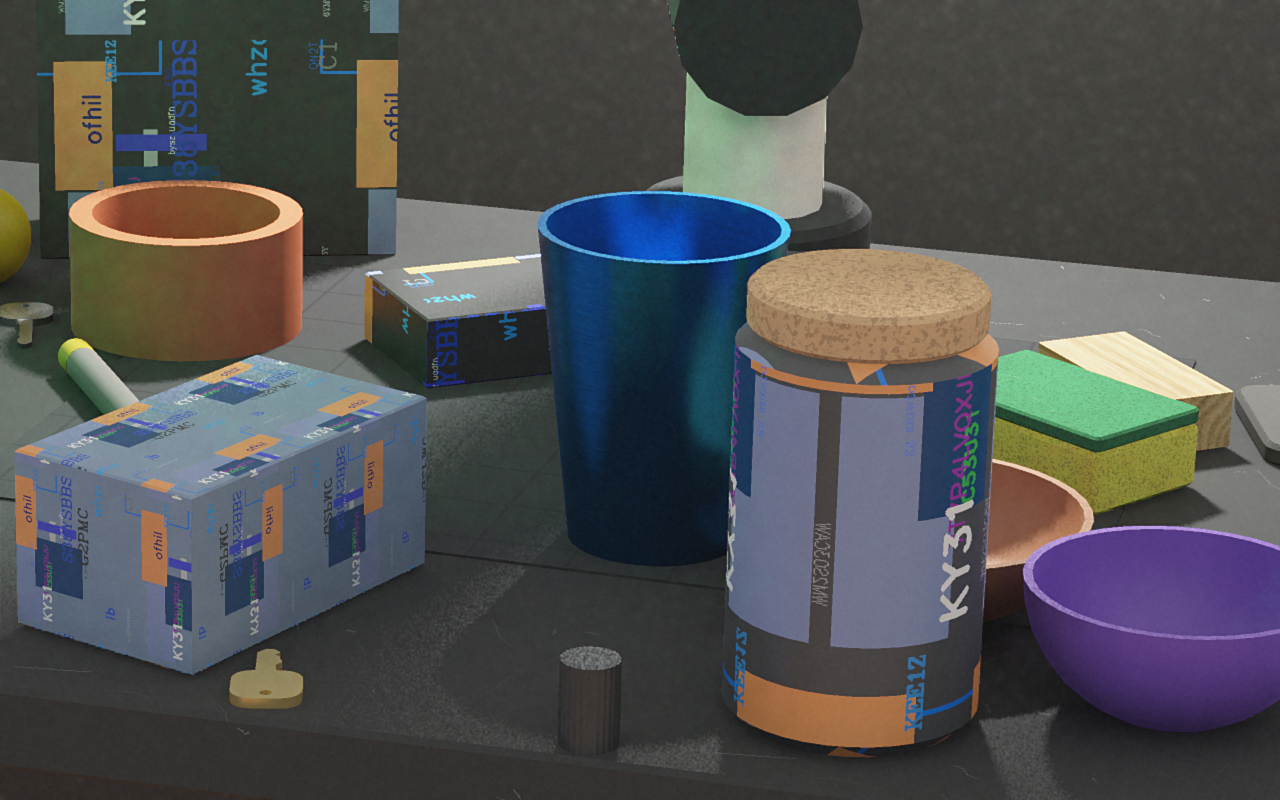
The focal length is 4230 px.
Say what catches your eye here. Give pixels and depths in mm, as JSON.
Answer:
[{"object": "cup", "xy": [649, 364], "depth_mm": 1447}]

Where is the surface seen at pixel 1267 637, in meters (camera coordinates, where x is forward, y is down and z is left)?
(1.321, 0.074, -0.196)

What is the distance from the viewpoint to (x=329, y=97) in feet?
5.91

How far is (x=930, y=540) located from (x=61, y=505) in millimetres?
291

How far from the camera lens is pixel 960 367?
129.6cm

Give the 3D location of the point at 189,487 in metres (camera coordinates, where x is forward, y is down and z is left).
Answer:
(1.362, 0.028, 0.145)

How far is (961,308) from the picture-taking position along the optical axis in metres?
1.29

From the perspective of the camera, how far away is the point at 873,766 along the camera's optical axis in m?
1.32

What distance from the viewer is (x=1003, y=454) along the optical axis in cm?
156.6

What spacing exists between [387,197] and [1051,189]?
42.5cm

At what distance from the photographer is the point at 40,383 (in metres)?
1.65

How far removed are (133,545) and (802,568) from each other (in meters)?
0.22

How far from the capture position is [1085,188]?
2.10 m

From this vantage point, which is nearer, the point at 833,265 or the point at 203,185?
the point at 833,265

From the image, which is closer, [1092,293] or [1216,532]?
[1216,532]

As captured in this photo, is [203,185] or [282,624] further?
[203,185]

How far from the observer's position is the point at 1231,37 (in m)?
2.06

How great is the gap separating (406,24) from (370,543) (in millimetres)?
754
